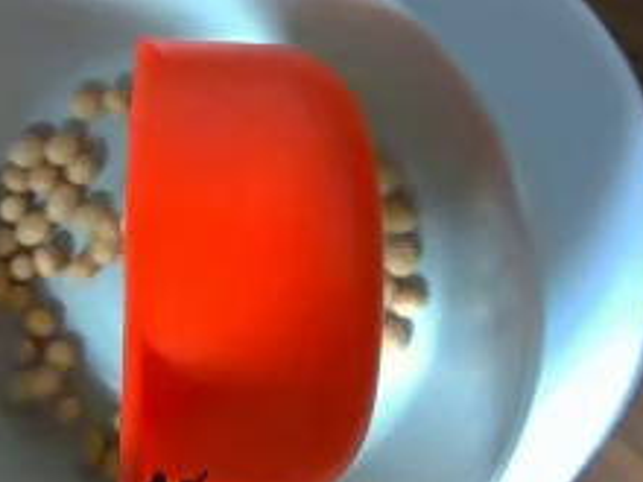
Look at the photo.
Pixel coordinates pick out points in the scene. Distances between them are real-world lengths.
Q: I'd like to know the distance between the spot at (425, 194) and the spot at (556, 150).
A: around 30 millimetres
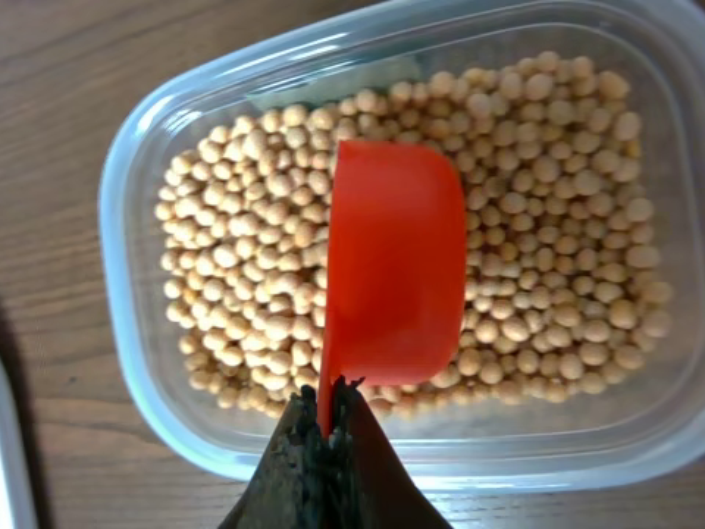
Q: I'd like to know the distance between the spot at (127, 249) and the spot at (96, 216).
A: around 105 millimetres
